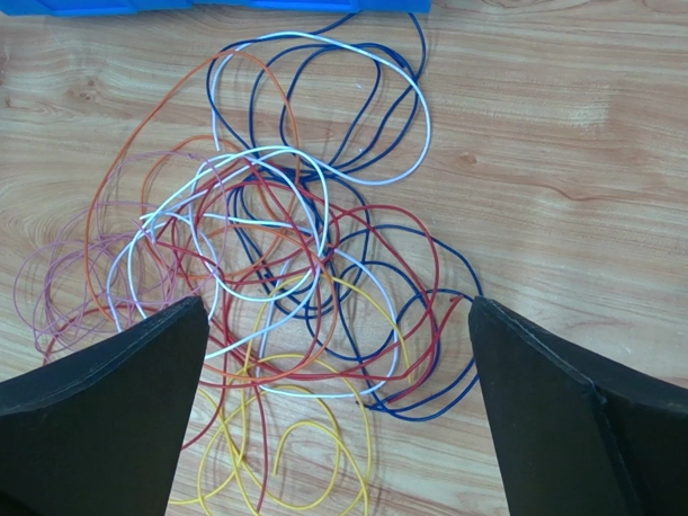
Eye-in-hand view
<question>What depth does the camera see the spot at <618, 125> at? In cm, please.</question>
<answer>25.7</answer>
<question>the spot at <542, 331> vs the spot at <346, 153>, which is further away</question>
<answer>spot at <346, 153></answer>
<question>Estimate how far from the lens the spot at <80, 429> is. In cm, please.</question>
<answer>7.8</answer>
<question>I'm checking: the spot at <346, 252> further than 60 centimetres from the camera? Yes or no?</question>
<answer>no</answer>
